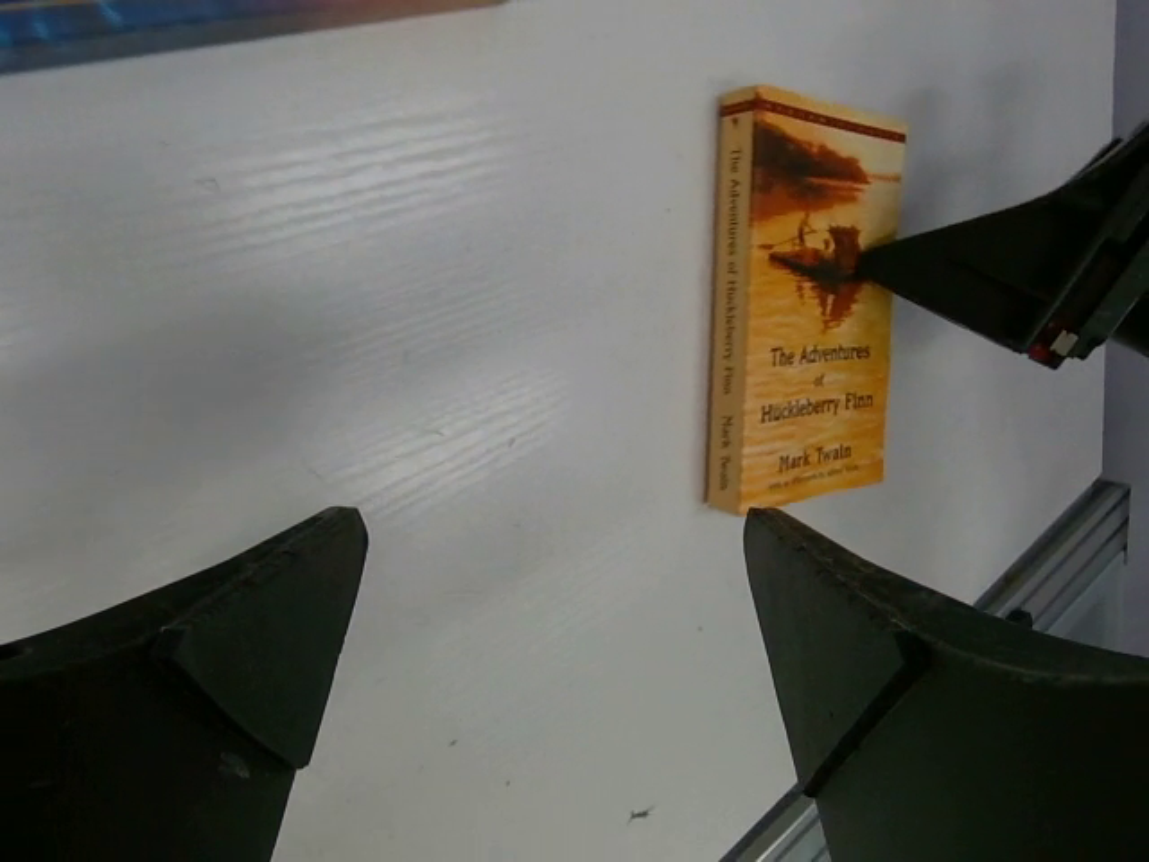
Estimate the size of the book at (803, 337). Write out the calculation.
True span ≈ 17.3 cm
Endpoints: (797, 500), (814, 98)
Span in the image = √((814 - 797)² + (500 - 98)²) = 402 px
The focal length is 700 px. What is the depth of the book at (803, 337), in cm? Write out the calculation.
Distance from the camera = focal length · true span / span in the image = 700 · 17.3 / 402 = 30.1 cm
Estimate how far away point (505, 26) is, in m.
0.23
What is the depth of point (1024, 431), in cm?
50.1
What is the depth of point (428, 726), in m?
0.25
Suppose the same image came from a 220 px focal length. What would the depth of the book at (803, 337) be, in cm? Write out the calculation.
Distance from the camera = focal length · true span / span in the image = 220 · 17.3 / 402 = 9.5 cm
